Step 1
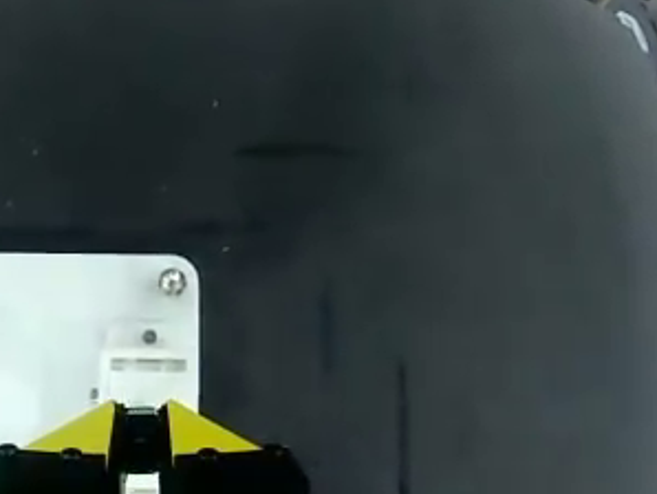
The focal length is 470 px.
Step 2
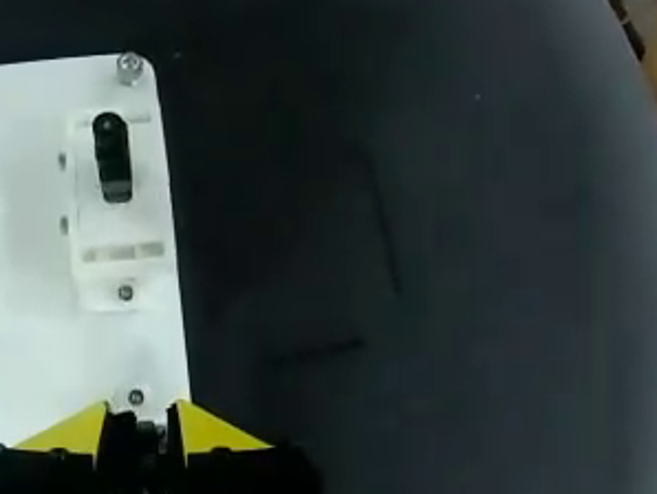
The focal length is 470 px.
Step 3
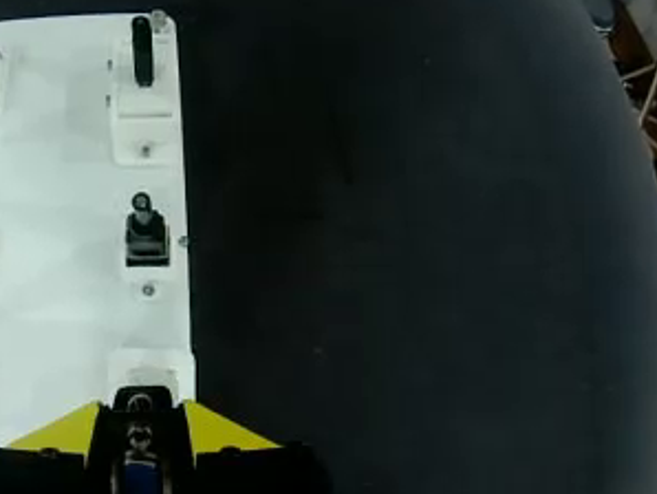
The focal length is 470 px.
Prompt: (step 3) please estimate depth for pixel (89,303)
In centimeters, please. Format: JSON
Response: {"answer_cm": 16.6}

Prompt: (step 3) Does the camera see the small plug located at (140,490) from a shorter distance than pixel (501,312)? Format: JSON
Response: {"answer": true}

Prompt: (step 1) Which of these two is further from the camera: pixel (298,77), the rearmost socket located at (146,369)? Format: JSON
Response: {"answer": "pixel (298,77)"}

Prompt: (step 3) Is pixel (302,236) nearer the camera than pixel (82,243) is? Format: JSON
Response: {"answer": false}

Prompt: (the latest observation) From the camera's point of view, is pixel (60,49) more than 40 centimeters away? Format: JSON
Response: {"answer": false}

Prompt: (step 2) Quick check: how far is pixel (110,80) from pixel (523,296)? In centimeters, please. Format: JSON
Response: {"answer_cm": 19.3}

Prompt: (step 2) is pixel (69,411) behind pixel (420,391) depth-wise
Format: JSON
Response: {"answer": false}

